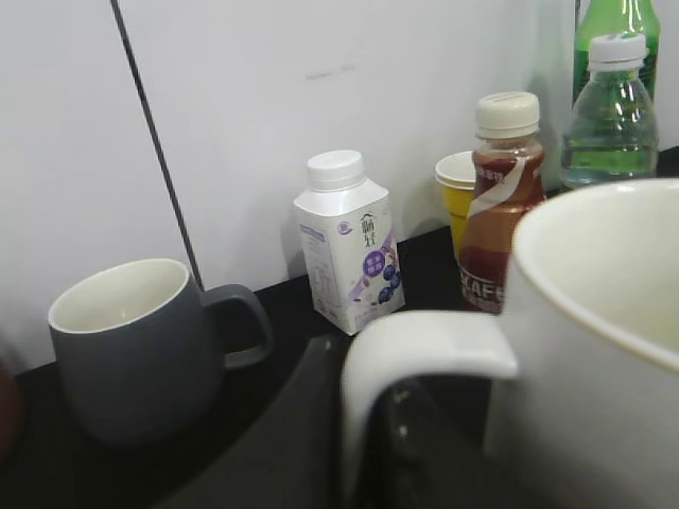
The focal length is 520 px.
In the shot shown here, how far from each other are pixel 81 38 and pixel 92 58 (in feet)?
0.04

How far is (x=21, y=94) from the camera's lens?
0.33 meters

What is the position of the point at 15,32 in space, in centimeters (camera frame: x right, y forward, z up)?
(-19.7, 31.9, 12.4)

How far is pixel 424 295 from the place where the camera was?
1.295 ft

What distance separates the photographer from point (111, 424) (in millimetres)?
290

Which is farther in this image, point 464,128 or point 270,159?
point 464,128

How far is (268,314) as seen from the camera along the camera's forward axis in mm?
404

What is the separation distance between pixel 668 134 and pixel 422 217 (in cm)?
30.5

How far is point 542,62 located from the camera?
1.604 ft

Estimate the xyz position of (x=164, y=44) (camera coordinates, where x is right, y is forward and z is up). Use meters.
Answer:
(-0.118, 0.354, 0.130)

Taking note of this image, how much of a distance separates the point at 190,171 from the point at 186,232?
0.05 meters

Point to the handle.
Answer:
(425, 350)

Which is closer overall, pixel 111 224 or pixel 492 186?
pixel 492 186

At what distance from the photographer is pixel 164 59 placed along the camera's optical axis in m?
0.36

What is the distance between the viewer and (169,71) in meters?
0.36

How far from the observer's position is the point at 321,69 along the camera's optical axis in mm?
405

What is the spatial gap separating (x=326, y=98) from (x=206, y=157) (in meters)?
0.10

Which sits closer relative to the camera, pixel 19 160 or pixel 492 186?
pixel 492 186
